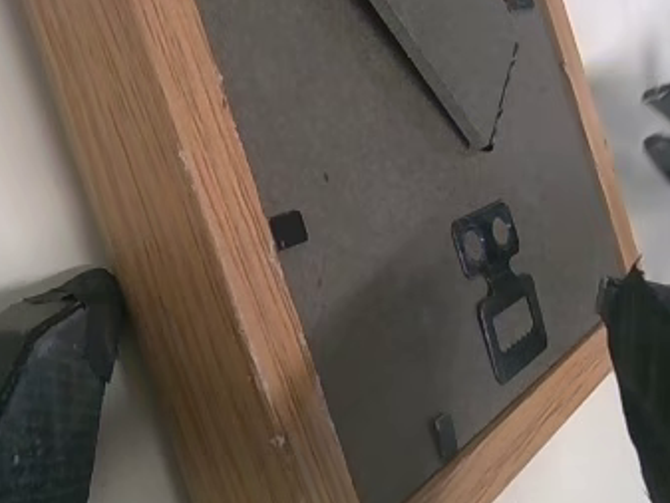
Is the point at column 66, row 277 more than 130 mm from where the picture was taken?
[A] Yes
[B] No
B
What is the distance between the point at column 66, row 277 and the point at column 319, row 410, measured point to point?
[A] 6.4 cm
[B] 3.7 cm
B
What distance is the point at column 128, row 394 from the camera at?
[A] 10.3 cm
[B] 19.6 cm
A
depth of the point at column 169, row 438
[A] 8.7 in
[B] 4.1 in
B
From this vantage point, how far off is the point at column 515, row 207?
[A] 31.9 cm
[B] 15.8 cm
B
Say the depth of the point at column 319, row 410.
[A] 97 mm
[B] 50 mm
A
